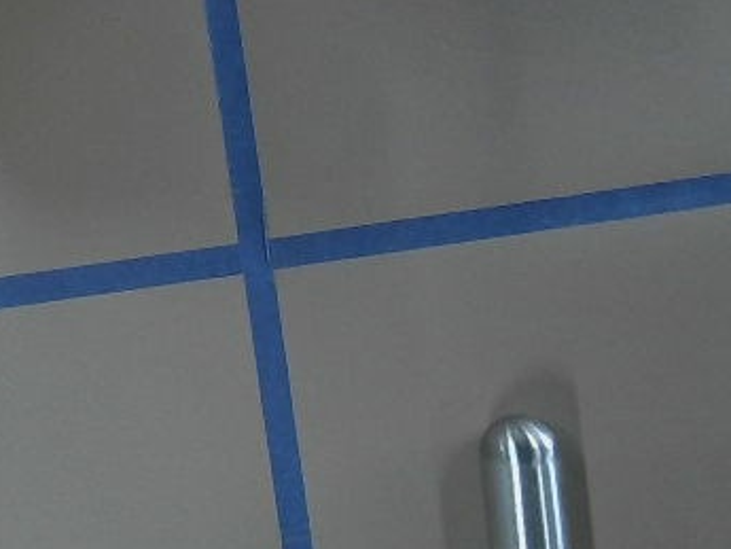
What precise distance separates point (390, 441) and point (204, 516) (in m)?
0.065

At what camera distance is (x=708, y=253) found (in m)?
0.329

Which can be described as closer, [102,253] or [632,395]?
[102,253]

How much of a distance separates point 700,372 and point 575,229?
6.2 cm

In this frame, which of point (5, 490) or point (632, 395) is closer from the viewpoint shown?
point (5, 490)

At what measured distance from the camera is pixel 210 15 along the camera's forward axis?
307 mm

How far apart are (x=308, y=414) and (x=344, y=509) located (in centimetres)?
3.4

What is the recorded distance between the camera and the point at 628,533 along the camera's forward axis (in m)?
0.329

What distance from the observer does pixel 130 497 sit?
309 mm

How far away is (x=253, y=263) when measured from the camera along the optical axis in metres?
0.312

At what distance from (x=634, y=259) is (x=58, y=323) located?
18.5 cm

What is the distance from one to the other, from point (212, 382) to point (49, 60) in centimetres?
11.3

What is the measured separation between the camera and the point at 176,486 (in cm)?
31.1

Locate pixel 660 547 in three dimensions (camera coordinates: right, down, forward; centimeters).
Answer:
(9.6, 9.0, 33.1)

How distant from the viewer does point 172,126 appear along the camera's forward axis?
0.307m

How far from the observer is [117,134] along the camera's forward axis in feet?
1.001

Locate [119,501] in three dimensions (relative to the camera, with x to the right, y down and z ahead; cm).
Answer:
(-7.9, 7.3, 30.9)

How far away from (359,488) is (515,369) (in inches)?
2.49

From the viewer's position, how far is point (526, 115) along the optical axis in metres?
0.320

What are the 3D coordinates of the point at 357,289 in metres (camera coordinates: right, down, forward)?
(-0.003, 0.005, 0.316)
